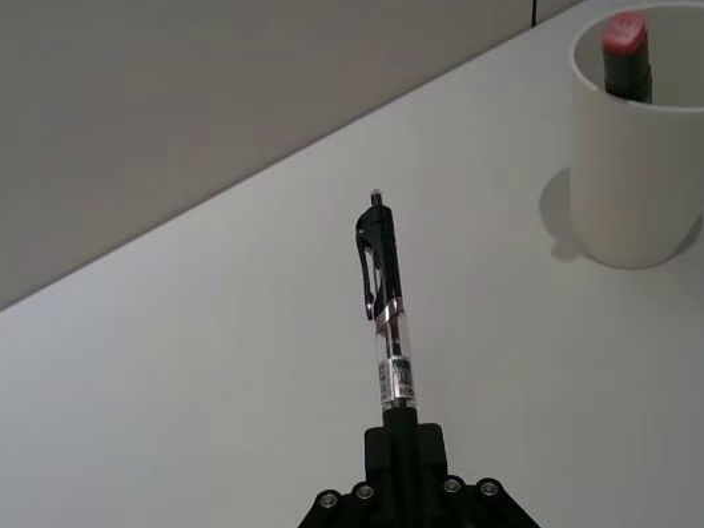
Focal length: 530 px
Seen from the camera, of the spot at (532, 83) and the red-capped marker @ (626, 57) the further one is the spot at (532, 83).
The pen holder @ (660, 153) appears at a camera distance of 21 centimetres.
Relative to the camera, the spot at (282, 15) sits at a depth of 34 centimetres.
From the viewpoint of this photo, the spot at (606, 418) is 23 centimetres away.
Of the pair the spot at (382, 237) and the spot at (345, 472), the one farther out is the spot at (345, 472).
The photo places the spot at (683, 474) at a depth of 21 centimetres.
Measured from the camera, the spot at (656, 444) is 22 centimetres away.
The estimated distance from the spot at (282, 15) to the spot at (382, 237) is 22 centimetres.
